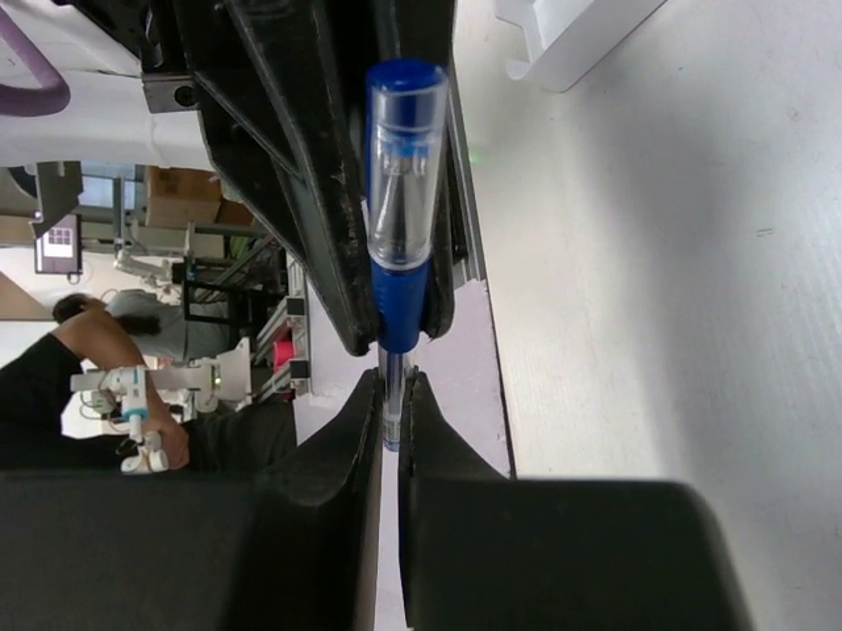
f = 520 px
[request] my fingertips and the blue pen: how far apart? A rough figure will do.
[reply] Estimated at 9cm.
